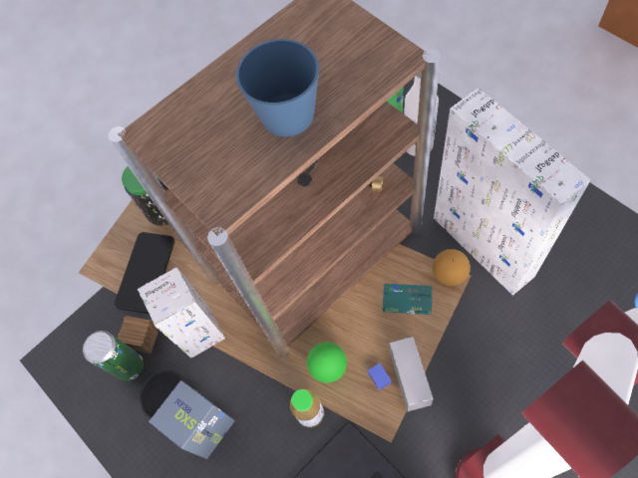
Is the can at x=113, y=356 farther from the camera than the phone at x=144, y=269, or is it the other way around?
The phone
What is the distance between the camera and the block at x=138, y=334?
Approximately 106.8 cm
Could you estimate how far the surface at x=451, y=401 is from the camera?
Approximately 101.4 cm
